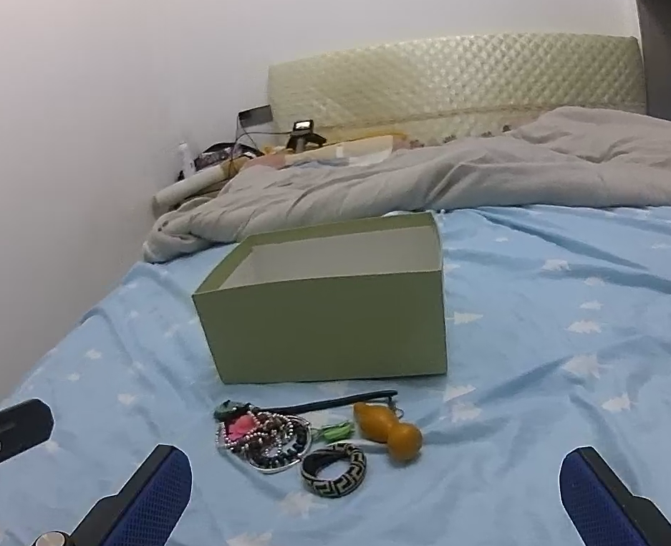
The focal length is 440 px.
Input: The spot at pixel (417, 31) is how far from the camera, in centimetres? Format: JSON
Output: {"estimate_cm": 175.2}
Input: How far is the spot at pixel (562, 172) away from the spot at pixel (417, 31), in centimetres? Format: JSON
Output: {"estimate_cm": 130.3}
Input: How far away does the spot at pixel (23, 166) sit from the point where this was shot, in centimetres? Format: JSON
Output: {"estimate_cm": 103.1}
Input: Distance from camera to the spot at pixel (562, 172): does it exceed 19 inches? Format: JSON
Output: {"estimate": true}
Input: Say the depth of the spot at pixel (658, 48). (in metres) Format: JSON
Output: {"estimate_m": 1.451}
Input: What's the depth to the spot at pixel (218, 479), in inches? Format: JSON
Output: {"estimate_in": 12.6}
